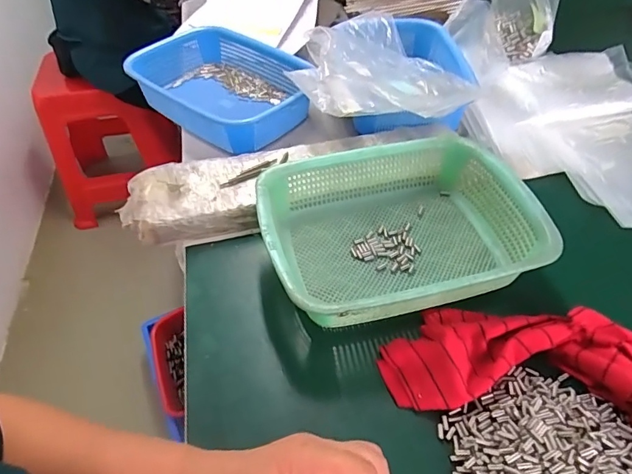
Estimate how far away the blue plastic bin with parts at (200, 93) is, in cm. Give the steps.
Edge pixels: (133, 53), (301, 123)
Real size ~ 29.6 cm
Size in the image = sqrt((301 - 133)**2 + (123 - 53)**2) = 182 px
Focal length ~ 450 px
Distance = focal length * real size / size in the image = 450 * 29.6 / 182 = 73.2 cm
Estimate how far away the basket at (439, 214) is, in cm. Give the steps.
Edge pixels: (269, 255), (536, 197)
Real size ~ 31.3 cm
Size in the image = sqrt((536 - 269)**2 + (255 - 197)**2) = 273 px
Distance = focal length * real size / size in the image = 450 * 31.3 / 273 = 51.6 cm
